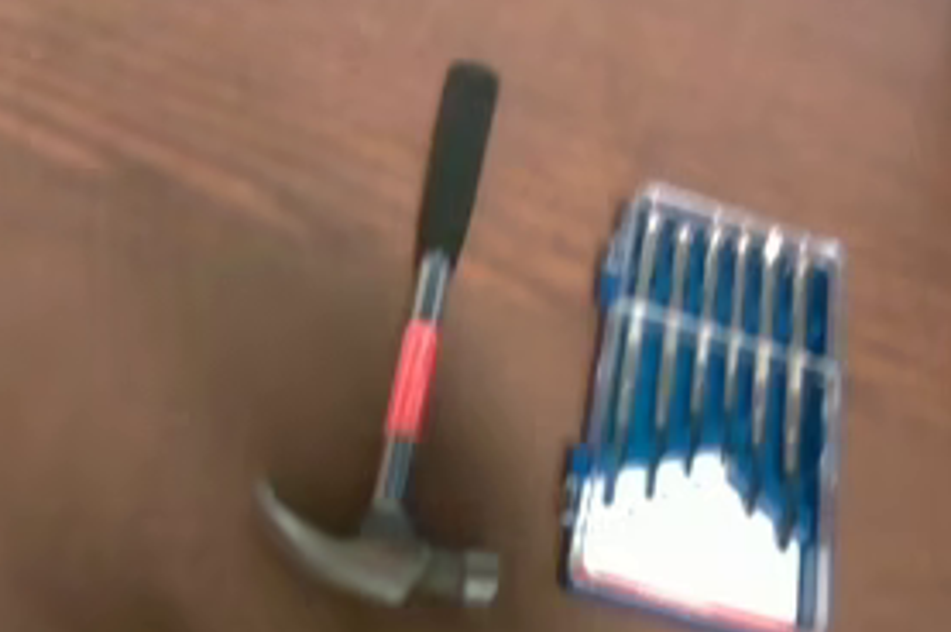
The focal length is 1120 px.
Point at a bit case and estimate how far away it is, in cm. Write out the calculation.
Pixel: (708, 455)
Edges: (590, 397), (834, 436)
Apparent size = sqrt((834 - 590)^2 + (436 - 397)^2) = 247 px
Actual size ≈ 7.2 cm
Distance from the camera = focal length * actual size / apparent size = 1120 * 7.2 / 247 = 32.6 cm
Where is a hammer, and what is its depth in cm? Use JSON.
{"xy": [379, 561], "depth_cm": 27.5}
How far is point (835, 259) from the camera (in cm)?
34.5
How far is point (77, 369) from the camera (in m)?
0.30
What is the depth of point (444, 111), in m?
0.35
